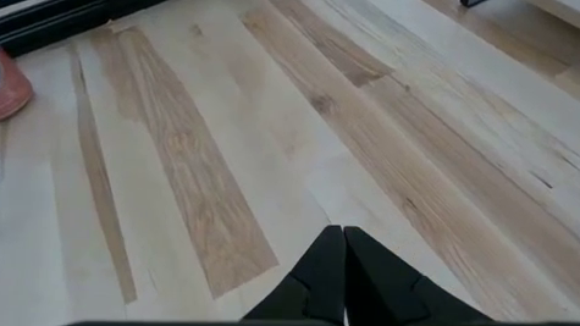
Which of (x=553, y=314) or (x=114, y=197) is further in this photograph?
(x=114, y=197)

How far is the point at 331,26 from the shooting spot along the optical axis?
0.42m

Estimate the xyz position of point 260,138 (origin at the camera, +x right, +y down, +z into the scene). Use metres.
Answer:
(-0.024, -0.020, 0.331)

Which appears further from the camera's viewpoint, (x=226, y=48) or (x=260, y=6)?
(x=260, y=6)

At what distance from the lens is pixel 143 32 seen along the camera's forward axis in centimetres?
47.3

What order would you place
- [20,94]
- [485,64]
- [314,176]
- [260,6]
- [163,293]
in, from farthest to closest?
[260,6]
[20,94]
[485,64]
[314,176]
[163,293]

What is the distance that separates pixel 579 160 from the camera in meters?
0.26

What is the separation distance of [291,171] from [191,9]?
29.4 centimetres

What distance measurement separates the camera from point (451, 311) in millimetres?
60

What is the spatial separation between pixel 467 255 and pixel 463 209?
3.4cm

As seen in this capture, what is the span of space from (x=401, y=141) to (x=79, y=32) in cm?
41.6

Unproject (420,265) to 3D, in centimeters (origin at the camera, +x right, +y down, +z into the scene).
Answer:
(8.0, 6.3, 23.7)

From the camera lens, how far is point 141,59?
43.7 cm

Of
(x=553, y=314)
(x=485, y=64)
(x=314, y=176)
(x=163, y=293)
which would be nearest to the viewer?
(x=553, y=314)

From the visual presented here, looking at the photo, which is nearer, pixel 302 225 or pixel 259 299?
pixel 259 299

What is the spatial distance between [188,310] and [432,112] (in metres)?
0.23

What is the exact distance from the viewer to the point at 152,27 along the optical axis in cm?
47.6

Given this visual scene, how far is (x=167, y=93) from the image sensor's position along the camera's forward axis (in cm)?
39.1

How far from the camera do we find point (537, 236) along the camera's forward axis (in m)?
0.23

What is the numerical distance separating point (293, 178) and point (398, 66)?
152mm

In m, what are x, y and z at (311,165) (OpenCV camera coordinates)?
(0.017, 0.002, 0.303)

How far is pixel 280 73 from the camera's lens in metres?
0.38

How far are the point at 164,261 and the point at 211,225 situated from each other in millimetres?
40
